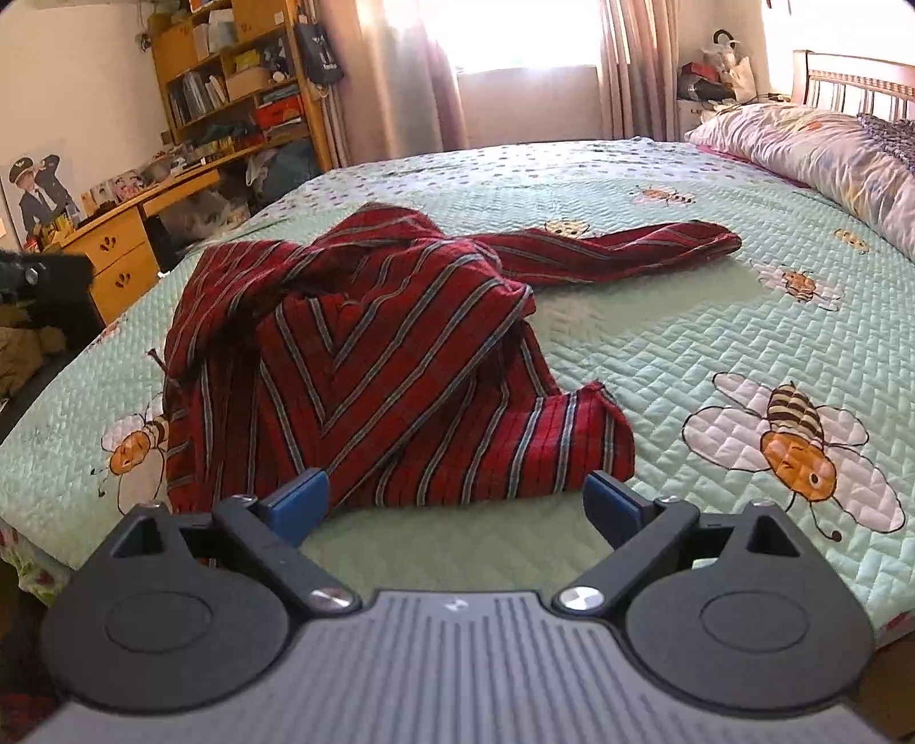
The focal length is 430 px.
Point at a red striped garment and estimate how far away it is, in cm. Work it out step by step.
Location: (366, 367)
Opposite edges: (449, 237), (457, 503)
Apparent size = sqrt((457 - 449)**2 + (503 - 237)**2) = 266 px
True size ~ 18.7 cm
Depth = focal length * true size / apparent size = 430 * 18.7 / 266 = 30.2 cm
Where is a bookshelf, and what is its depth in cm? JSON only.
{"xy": [229, 86], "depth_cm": 187.1}
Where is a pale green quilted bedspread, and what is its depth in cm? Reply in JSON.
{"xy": [685, 321], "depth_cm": 40.1}
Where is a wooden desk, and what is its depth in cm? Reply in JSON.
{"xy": [120, 241], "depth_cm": 125.5}
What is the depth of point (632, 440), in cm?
25.7
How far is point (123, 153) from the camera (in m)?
1.617
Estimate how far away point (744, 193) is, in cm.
74.9
